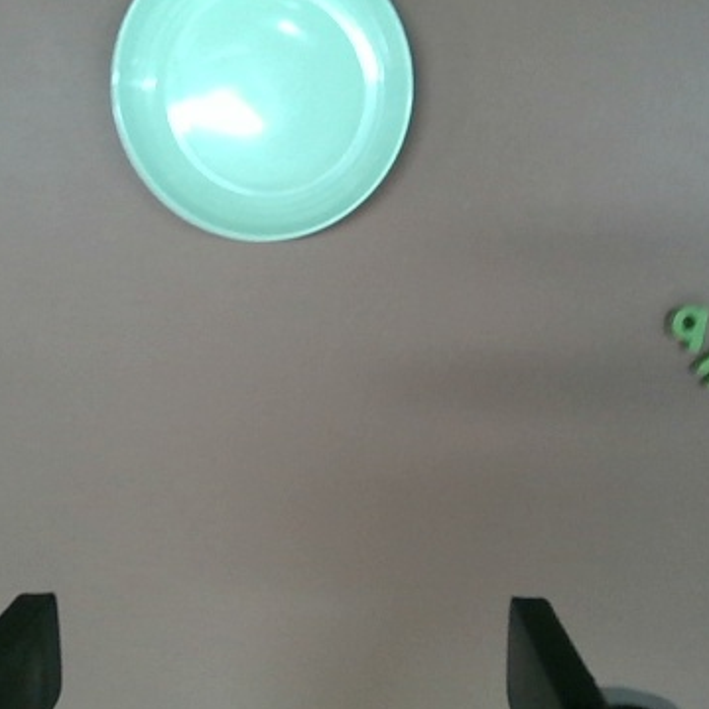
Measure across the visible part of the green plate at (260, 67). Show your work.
Physical size ~ 20.0 cm
Edges: (113, 83), (412, 83)
Apparent size = 412 - 113 = 299 px
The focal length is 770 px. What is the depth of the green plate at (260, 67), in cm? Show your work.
Depth = focal length * physical size / apparent size = 770 * 20.0 / 299 = 51.5 cm
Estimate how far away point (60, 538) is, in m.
0.611
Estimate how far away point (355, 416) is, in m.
0.583
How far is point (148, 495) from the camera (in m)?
0.601
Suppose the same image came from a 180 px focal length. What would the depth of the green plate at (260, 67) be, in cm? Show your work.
Depth = focal length * physical size / apparent size = 180 * 20.0 / 299 = 12.0 cm
